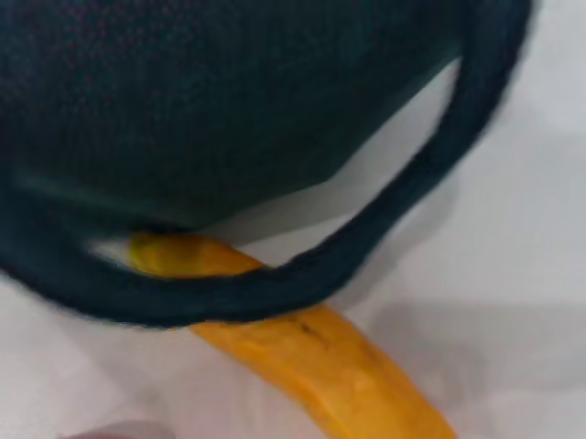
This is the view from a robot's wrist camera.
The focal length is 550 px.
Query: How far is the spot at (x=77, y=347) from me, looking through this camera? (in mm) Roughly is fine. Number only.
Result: 274
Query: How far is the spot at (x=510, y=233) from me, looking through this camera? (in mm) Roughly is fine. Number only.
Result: 278
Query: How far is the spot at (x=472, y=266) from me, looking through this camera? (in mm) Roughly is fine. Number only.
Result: 276
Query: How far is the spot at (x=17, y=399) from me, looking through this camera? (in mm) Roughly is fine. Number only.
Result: 269
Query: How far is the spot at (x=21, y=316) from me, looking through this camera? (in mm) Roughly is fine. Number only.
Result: 276
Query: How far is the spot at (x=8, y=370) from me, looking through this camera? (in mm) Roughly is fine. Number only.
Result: 271
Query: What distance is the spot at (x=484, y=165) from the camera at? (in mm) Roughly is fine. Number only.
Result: 280
